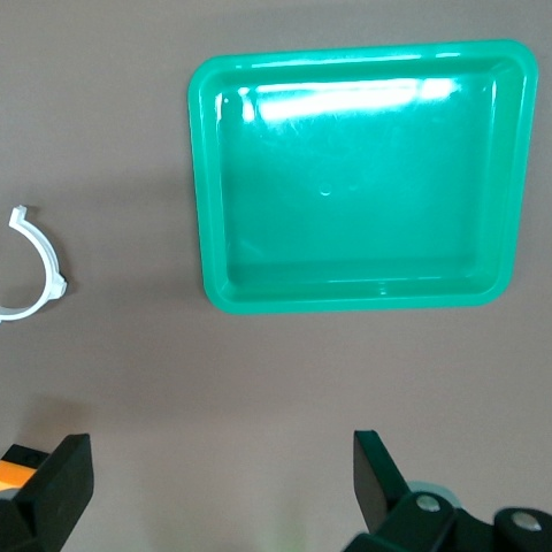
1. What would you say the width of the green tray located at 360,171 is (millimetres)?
331
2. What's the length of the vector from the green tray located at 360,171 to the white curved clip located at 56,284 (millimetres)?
359
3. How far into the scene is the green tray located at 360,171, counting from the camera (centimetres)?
47.1
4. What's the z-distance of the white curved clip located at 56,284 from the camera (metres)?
0.503
